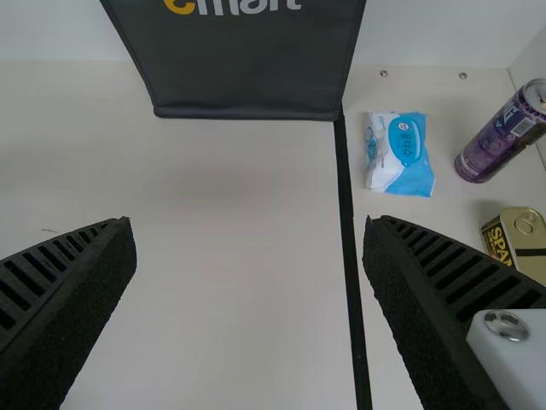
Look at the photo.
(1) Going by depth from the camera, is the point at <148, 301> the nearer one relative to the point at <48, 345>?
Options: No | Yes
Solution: No
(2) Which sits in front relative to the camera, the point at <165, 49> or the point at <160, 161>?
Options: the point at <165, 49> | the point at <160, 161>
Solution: the point at <165, 49>
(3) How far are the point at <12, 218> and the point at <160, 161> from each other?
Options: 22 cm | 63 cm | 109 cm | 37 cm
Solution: 22 cm
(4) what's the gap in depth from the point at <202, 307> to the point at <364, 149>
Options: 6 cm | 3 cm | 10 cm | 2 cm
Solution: 10 cm
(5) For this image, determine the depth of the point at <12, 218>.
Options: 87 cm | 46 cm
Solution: 46 cm
